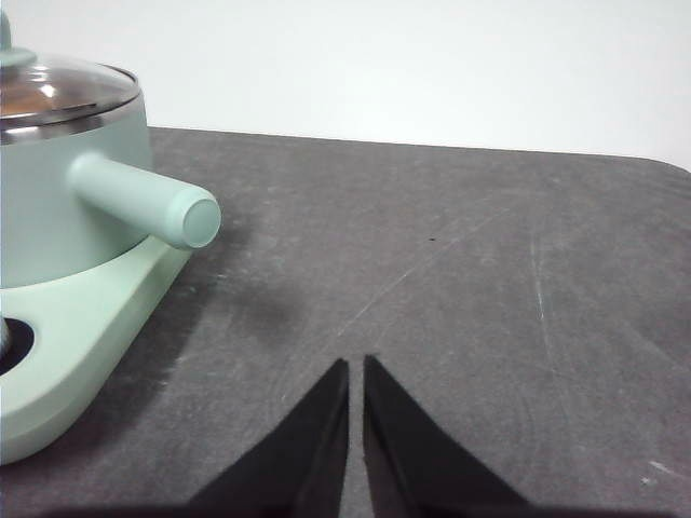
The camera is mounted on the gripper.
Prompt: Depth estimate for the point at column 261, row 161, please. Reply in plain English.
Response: 0.621 m from the camera.

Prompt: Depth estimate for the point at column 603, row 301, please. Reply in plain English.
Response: 0.389 m from the camera.

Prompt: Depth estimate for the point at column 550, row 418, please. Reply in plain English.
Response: 0.283 m from the camera.

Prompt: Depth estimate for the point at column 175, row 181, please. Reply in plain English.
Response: 0.240 m from the camera.

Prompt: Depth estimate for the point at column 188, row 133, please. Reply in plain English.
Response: 0.700 m from the camera.

